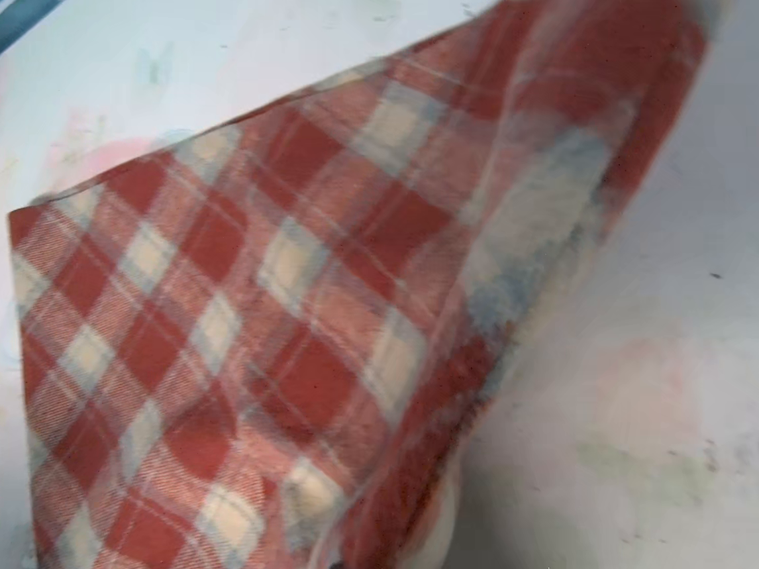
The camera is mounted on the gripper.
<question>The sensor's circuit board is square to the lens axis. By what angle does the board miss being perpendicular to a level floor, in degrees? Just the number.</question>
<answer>66</answer>
